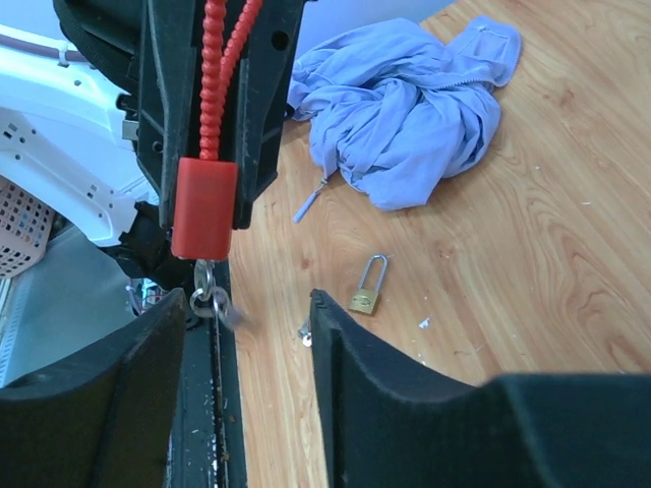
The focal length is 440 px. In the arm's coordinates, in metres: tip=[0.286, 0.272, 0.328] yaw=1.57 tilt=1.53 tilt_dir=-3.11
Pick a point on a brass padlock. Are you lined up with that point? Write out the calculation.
Brass padlock: at (362, 304)
Spot straight below the gripper: (250, 298)
Offset right in the image ≈ -0.047 m, ignoring height (the point only appears right of the landing spot because of the viewpoint)
Offset up in the image ≈ 0.161 m
Image right, in the arm's axes = (cos(yaw), sin(yaw)) = (cos(1.57), sin(1.57)) = (0.001, 1.000)
Image up, in the arm's axes = (-sin(yaw), cos(yaw)) = (-1.000, 0.001)
Move = offset right * image right + offset up * image up = -0.047 * (0.001, 1.000) + 0.161 * (-1.000, 0.001) = (-0.161, -0.047) m
Goal = tip + move = (0.286, 0.272) + (-0.161, -0.047) = (0.125, 0.225) m
Length of the move = sqrt((-0.161)^2 + (-0.047)^2) = 0.168 m
Lined up (within 0.02 m)? 0.168 >= 0.02, so no
